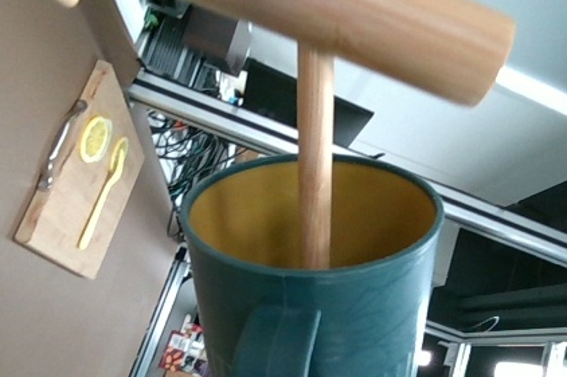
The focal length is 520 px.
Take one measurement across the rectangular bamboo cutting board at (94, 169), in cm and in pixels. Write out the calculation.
Actual size ≈ 24.1 cm
Opposite edges: (52, 261), (125, 104)
Size in pixels = √((125 - 52)² + (261 - 104)²) = 173 px
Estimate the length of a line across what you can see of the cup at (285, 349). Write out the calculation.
Actual size ≈ 6.5 cm
Opposite edges: (209, 364), (423, 323)
Size in pixels = √((423 - 209)² + (364 - 323)²) = 218 px
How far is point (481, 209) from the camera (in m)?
0.816
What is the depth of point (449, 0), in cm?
12.1
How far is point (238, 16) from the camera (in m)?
0.126
